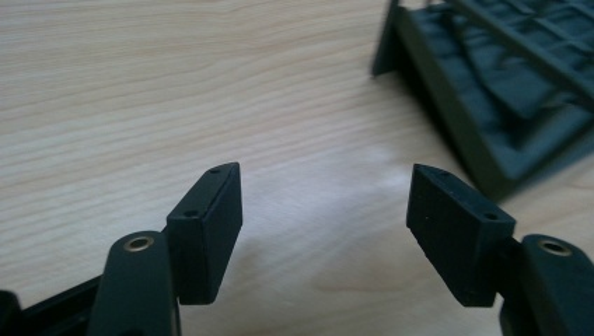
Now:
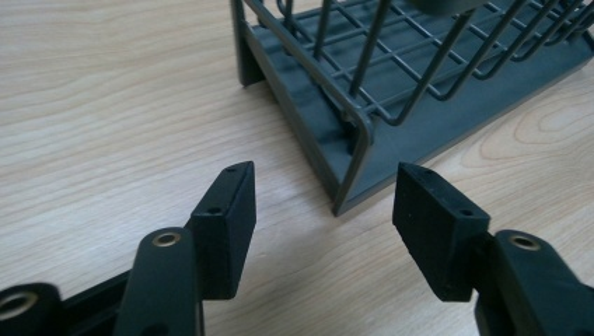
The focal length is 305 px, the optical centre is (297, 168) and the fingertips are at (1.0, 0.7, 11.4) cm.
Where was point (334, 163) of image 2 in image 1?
[498, 154]
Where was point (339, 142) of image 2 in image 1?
[500, 133]
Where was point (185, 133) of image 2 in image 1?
[321, 119]
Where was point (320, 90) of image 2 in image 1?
[476, 79]
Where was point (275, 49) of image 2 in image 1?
[434, 35]
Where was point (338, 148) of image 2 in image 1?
[499, 139]
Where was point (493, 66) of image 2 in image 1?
out of view
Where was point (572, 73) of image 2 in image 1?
out of view
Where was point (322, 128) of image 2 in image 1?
[482, 117]
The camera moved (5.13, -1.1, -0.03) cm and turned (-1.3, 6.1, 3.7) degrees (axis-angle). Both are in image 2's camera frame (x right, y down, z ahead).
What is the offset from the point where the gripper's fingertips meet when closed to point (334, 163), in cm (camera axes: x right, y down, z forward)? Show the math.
In image 1: (498, 154)
Lens distortion: small
With the camera's turn undone = (498, 154) rotated by (1.3, -6.1, -3.7) degrees = (453, 137)
Shift in x = 453 − 334 = 119 px
Pixels from centre = 453 − 297 = 156 px
Depth = (focal length × move right − pixels from centre × move ahead) / shift = (305 × 5.13 − 156 × (-0.03)) / 119 = (1564.65 − (-4.68)) / 119 = 1569.33 / 119 = 13.2 cm
Right of the camera = (x − centre x) × depth / focal length = (334 − 297) × 13.2 / 305 = 1.6 cm
Down from the camera = (y − centre y) × depth / focal length = (163 − 168) × 13.2 / 305 = -0.2 cm
Offset = (right, down, depth) − fingertips = (1.6, -0.2, 13.2) − (1.0, 0.7, 11.4) = (0.6, -0.9, 1.8) cm
If I closed now, would that point be between the fingertips? no
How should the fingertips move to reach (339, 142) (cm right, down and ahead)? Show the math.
In image 1: (500, 133)
Lens distortion: small
With the camera's turn undone = (500, 133) rotated by (1.3, -6.1, -3.7) degrees = (454, 117)
Shift in x = 454 − 339 = 115 px
Pixels from centre = 454 − 297 = 157 px
Depth = (focal length × move right − pixels from centre × move ahead) / shift = (305 × 5.13 − 157 × (-0.03)) / 115 = (1564.65 − (-4.71)) / 115 = 1569.36 / 115 = 13.6 cm
Right of the camera = (x − centre x) × depth / focal length = (339 − 297) × 13.6 / 305 = 1.9 cm
Down from the camera = (y − centre y) × depth / focal length = (142 − 168) × 13.6 / 305 = -1.2 cm
Offset = (right, down, depth) − fingertips = (1.9, -1.2, 13.6) − (1.0, 0.7, 11.4) = (0.9, -1.9, 2.2) cm
If I closed now, would that point be between the fingertips? no
